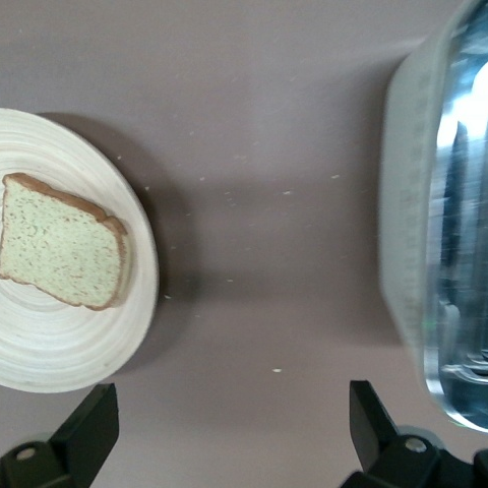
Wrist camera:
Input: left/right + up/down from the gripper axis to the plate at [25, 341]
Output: left 0.260 m and down 0.086 m
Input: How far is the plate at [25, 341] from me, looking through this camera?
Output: about 0.457 m
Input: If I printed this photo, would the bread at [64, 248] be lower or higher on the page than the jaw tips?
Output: higher
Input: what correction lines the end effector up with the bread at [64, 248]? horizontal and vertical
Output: left 0.182 m and up 0.030 m
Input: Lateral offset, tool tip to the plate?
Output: left 0.260 m
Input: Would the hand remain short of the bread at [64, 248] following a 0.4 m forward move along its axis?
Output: nope
